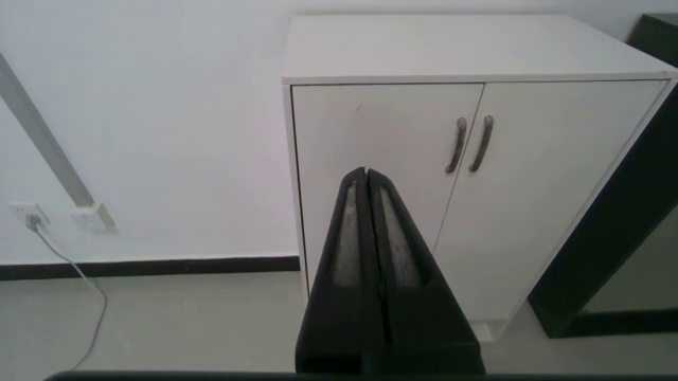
The distance between the lens and the spot at <531, 242> is 0.617 metres.
The distance between the lens and the spot at <488, 168> is 0.492 metres.
The distance between the lens and the spot at <68, 315> is 0.936 metres.
The distance between the lens and the spot at <495, 298> is 0.747 metres.
The distance between the lens and the spot at <576, 259> is 0.772 metres.
The distance between the lens and the spot at <545, 68> is 0.411 metres.
